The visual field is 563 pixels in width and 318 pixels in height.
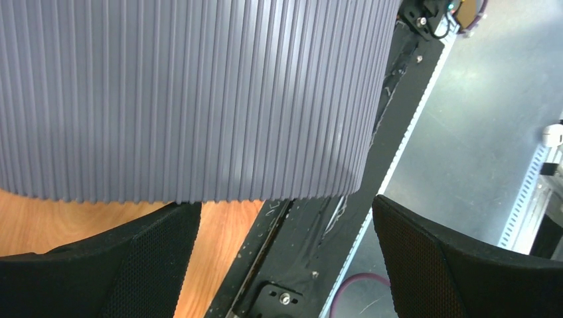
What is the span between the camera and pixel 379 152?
41.5cm

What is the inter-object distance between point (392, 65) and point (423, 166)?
168mm

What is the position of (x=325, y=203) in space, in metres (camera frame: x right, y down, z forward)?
(0.053, 0.056, 0.388)

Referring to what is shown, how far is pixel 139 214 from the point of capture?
0.29 metres

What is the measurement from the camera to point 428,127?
45.7 cm

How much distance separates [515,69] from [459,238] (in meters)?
0.63

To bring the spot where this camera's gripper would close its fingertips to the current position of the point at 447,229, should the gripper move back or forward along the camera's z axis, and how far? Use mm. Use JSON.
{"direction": "back", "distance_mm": 53}

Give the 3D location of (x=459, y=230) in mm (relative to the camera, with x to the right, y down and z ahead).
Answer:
(315, 125, 518)

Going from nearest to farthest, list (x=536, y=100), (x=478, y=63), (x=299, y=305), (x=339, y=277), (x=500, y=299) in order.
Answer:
(x=500, y=299), (x=299, y=305), (x=339, y=277), (x=478, y=63), (x=536, y=100)

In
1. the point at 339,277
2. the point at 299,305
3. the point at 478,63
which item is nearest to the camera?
the point at 299,305

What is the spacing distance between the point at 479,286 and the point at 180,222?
105mm

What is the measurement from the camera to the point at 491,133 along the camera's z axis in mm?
531

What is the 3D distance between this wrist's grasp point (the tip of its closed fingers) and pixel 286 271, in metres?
0.25

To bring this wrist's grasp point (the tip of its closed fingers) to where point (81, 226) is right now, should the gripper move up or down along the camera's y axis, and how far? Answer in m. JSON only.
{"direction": "down", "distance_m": 0.043}

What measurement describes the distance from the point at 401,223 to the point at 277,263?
0.28 m

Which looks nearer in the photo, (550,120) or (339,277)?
(339,277)

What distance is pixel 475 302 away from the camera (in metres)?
0.07

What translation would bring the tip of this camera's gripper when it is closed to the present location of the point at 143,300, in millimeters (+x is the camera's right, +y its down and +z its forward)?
(-45, 26, -59)

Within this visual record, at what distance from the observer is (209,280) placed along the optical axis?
331mm

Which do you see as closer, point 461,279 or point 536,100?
point 461,279

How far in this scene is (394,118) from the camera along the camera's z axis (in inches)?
16.59

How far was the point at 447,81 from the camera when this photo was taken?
0.46 meters

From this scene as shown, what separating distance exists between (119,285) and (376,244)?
1.338 ft

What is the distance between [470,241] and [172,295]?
109 millimetres

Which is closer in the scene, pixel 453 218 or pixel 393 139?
pixel 393 139

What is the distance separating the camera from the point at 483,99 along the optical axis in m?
0.51

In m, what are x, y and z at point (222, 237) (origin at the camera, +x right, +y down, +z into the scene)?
(-0.075, 0.088, 0.332)
